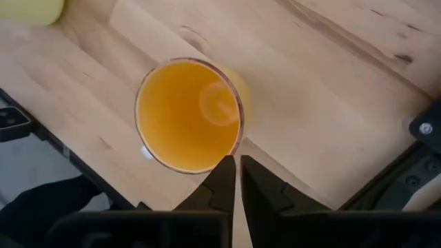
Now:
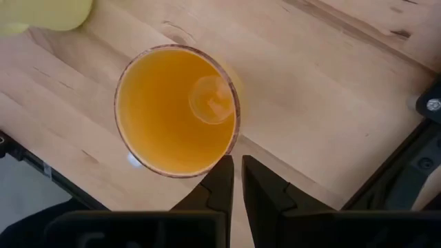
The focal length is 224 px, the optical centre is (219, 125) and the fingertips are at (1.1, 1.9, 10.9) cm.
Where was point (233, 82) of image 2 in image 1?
[239, 96]
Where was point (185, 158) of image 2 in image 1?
[192, 156]
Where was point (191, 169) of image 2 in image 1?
[197, 167]
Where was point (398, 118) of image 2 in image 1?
[393, 137]
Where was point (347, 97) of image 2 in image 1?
[347, 112]
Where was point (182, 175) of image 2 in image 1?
[189, 171]
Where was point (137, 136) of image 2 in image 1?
[152, 134]
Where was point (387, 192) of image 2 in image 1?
[374, 203]
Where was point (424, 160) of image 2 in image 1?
[411, 178]
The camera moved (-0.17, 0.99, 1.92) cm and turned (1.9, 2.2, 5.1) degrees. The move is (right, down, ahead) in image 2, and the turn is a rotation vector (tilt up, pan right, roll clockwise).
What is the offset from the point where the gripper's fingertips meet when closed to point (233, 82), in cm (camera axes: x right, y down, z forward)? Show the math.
In image 1: (239, 96)
Lens distortion: small
Corrected for the turn = (239, 96) rotated by (-1.9, -2.2, -5.1) degrees = (228, 102)
Disparity in y = 102 - 82 = 20 px
Pixels from centre = 102 - 125 = -23 px
Depth = (focal length * move down - pixels from centre * move ahead) / disparity = (224 * 0.99 - (-23) * 1.92) / 20 = (221.76 - (-44.16)) / 20 = 265.92 / 20 = 13.3 cm
Right of the camera = (x - centre x) * depth / focal length = (233 - 219) * 13.3 / 224 = 0.8 cm
Down from the camera = (y - centre y) * depth / focal length = (82 - 125) * 13.3 / 224 = -2.6 cm
From the fingertips = (right, down, depth) - fingertips = (0.8, -2.6, 13.3) - (1.1, 1.9, 10.9) = (-0.3, -4.5, 2.4) cm
Between the fingers? no
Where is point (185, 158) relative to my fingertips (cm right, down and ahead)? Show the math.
In image 1: (192, 156)
Lens distortion: small
Corrected for the turn = (192, 156) rotated by (-1.9, -2.2, -5.1) degrees = (186, 166)
Disparity in y = 166 - 158 = 8 px, too small to triangulate
Depth ~ 16.6 cm
Right of the camera = (x - centre x) * depth / focal length = (185 - 219) * 16.6 / 224 = -2.5 cm
Down from the camera = (y - centre y) * depth / focal length = (158 - 125) * 16.6 / 224 = 2.4 cm
From the fingertips = (right, down, depth) - fingertips = (-2.5, 2.4, 16.6) - (1.1, 1.9, 10.9) = (-3.6, 0.5, 5.7) cm
Between the fingers? no
